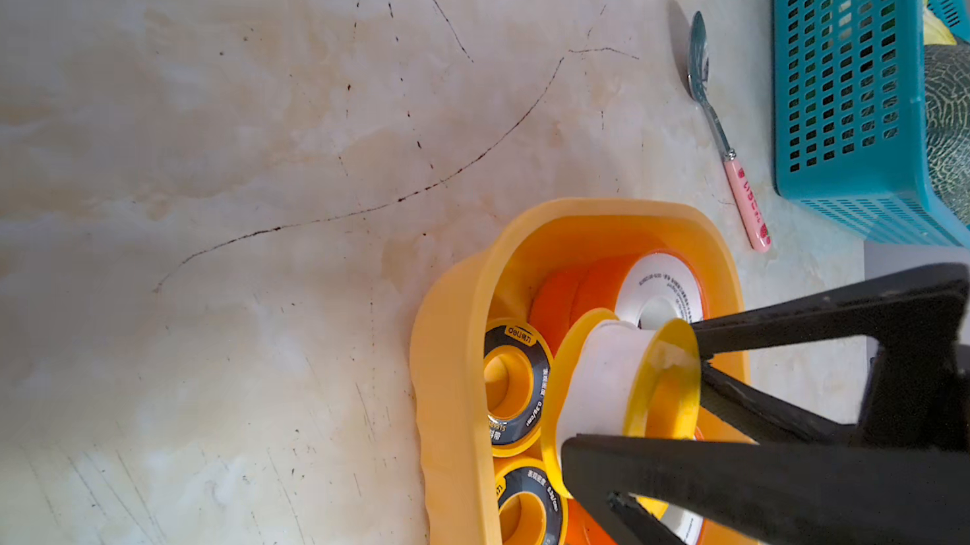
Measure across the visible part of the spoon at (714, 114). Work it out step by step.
True span ≈ 16.1 cm
Edge pixels: (690, 33), (756, 249)
Apparent span = √((756 − 690)² + (249 − 33)²) = 226 px
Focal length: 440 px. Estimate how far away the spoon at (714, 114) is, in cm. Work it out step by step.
Distance from the camera = focal length × true span ÷ apparent span = 440 × 16.1 ÷ 226 = 31.3 cm
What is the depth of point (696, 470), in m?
0.085
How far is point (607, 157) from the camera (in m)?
0.257
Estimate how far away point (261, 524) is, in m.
0.146
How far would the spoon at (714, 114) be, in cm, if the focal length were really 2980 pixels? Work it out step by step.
Distance from the camera = focal length × true span ÷ apparent span = 2980 × 16.1 ÷ 226 = 212.3 cm
